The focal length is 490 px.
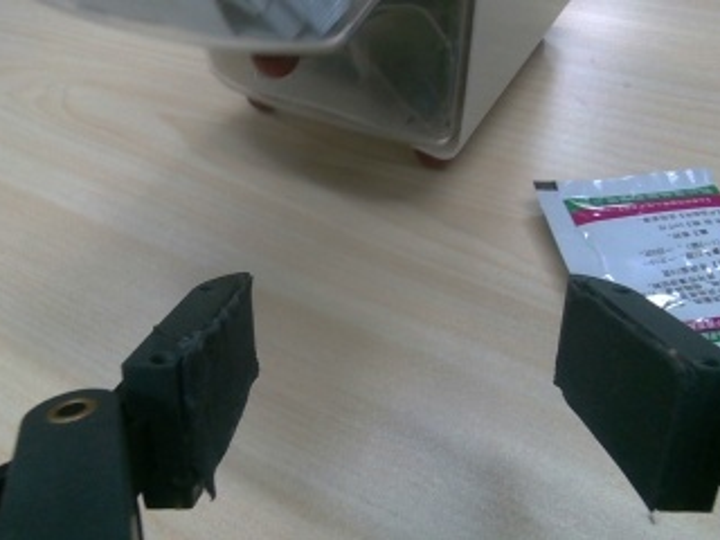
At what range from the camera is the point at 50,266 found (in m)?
0.19

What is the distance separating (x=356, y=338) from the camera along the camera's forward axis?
160 millimetres

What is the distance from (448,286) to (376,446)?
0.06 metres

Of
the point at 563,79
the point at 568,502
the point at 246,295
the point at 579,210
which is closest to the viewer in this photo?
the point at 246,295

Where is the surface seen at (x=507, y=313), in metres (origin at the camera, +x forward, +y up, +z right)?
(0.162, -0.015, 0.049)

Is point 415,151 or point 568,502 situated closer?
point 568,502

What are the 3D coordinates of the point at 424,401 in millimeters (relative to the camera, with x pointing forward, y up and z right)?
(146, -39, 19)

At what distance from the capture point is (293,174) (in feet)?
0.69

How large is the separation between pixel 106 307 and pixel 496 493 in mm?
143

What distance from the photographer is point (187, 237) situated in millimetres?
193

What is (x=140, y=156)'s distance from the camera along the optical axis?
22.6 centimetres

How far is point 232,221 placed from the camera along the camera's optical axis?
0.20 meters

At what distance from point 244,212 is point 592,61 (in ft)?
0.64

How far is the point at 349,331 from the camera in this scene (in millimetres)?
162

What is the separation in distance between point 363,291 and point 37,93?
8.96 inches

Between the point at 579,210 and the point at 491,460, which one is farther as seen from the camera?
the point at 579,210

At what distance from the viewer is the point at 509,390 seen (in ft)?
0.48

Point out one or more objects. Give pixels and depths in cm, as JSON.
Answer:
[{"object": "silver sachet", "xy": [682, 255], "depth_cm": 16.3}, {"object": "box", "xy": [392, 68], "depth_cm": 16.9}]
